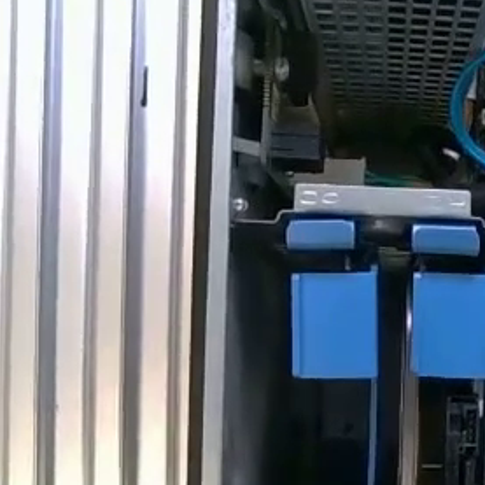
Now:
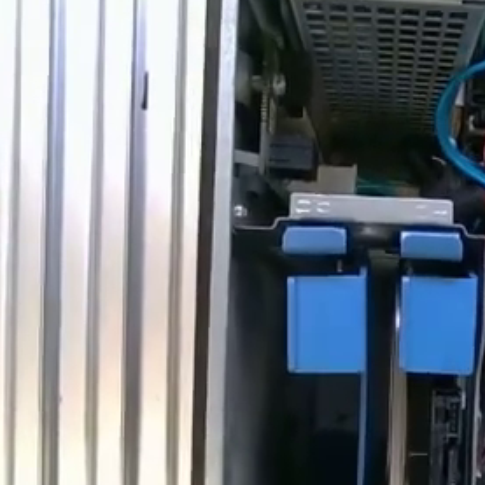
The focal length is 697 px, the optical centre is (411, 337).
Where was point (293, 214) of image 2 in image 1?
[297, 206]
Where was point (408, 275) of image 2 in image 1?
[421, 271]
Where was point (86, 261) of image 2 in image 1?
[83, 264]
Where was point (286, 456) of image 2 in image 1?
[291, 466]
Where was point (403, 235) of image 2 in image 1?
[416, 228]
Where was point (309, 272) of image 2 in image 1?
[314, 268]
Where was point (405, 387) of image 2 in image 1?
[417, 393]
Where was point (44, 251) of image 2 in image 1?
[39, 253]
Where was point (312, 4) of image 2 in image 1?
out of view
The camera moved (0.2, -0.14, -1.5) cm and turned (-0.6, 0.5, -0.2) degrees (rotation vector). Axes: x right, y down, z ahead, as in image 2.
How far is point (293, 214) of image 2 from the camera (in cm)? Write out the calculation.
In image 1: (297, 206)
Lens distortion: small
Without the rotation = (297, 206) rotated by (0.6, -0.5, 0.2) degrees = (291, 198)
Disparity in y = 198 - 214 = -16 px
Pixels from centre = 198 - 337 = -139 px
Depth = (focal length * move down - pixels from centre * move ahead) / disparity = (697 * (-0.14) - (-139) * (-1.5)) / (-16) = (-97.58 - 208.5) / (-16) = -306.08 / (-16) = 19.1 cm
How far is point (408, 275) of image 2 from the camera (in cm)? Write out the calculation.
In image 1: (421, 271)
Lens distortion: small
Without the rotation = (421, 271) rotated by (0.6, -0.5, 0.2) degrees = (415, 264)
Disparity in y = 264 - 275 = -11 px
Pixels from centre = 264 - 337 = -73 px
Depth = (focal length * move down - pixels from centre * move ahead) / disparity = (697 * (-0.14) - (-73) * (-1.5)) / (-11) = (-97.58 - 109.5) / (-11) = -207.08 / (-11) = 18.8 cm
